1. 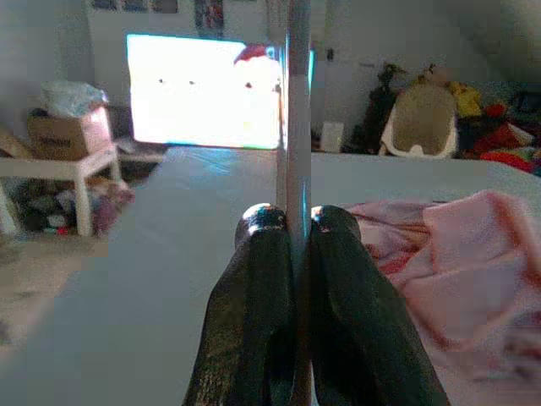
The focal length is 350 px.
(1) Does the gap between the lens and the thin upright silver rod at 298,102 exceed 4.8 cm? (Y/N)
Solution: Y
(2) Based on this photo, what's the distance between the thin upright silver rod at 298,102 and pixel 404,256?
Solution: 21.5 cm
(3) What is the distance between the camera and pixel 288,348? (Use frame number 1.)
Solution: 6.3 cm
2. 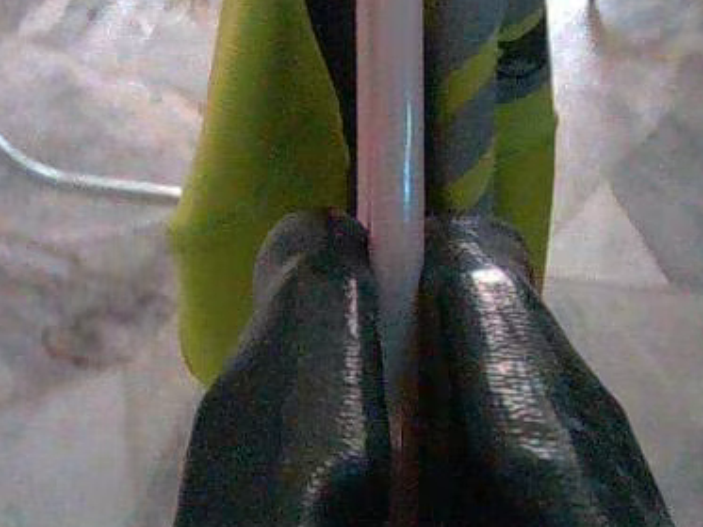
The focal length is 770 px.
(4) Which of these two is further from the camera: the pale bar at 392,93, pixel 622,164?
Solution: pixel 622,164
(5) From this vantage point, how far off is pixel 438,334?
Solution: 7.2 cm
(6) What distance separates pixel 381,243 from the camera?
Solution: 8.0 cm
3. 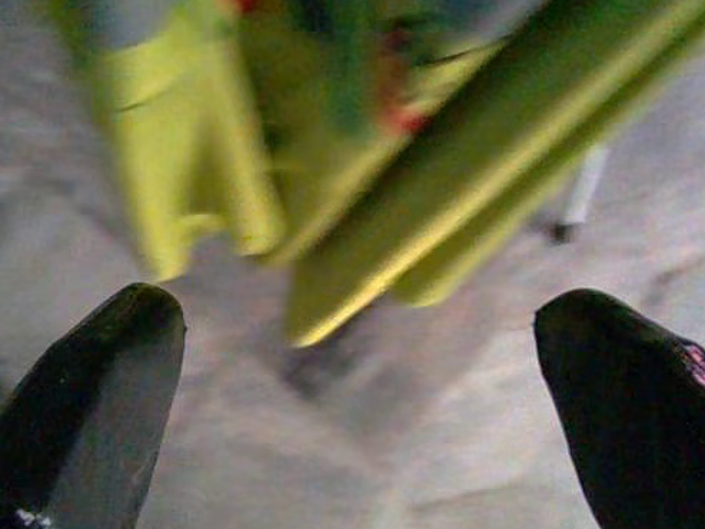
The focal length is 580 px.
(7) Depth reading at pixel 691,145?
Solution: 89.5 cm
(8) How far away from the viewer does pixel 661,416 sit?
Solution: 7.0 cm
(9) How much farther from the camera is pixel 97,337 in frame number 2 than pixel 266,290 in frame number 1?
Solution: 80.5 cm
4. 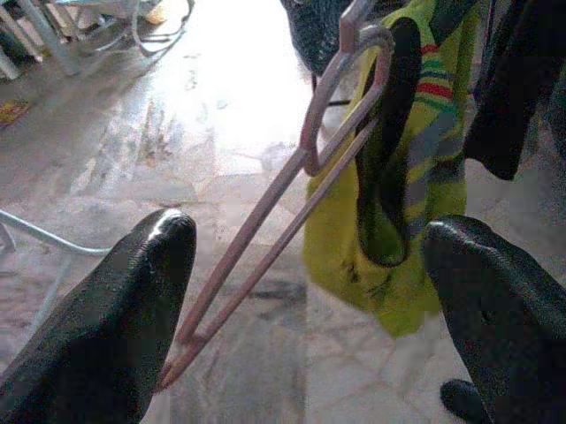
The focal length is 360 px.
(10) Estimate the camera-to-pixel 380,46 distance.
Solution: 19.7 cm
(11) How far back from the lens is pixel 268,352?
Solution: 78.3 cm
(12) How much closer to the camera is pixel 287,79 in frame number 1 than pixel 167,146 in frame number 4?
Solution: 121.6 cm
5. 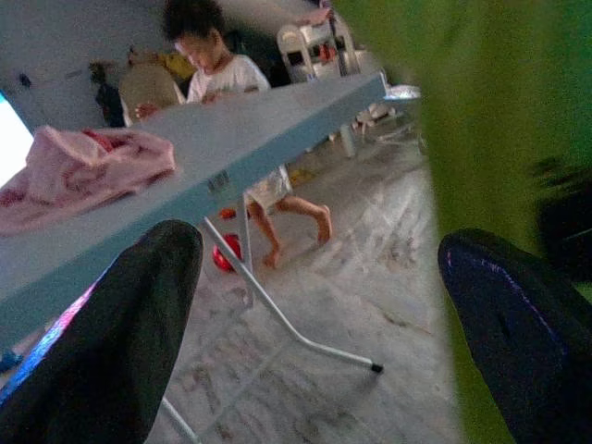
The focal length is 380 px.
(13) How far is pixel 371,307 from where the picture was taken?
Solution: 114.0 cm
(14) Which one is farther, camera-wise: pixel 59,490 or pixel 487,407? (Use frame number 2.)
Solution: pixel 59,490
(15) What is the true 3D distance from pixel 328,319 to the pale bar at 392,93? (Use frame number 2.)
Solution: 2.9 cm
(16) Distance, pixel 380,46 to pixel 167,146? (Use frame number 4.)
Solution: 121.9 cm
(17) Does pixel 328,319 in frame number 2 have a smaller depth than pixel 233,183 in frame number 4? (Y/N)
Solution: Y
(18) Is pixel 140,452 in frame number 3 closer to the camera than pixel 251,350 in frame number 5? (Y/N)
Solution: Y
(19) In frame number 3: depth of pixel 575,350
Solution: 9.2 cm
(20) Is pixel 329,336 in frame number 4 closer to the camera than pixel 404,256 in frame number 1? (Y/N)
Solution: N
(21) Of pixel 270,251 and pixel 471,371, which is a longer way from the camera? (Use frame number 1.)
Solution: pixel 471,371
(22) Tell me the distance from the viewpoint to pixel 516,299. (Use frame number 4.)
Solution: 6.5 cm
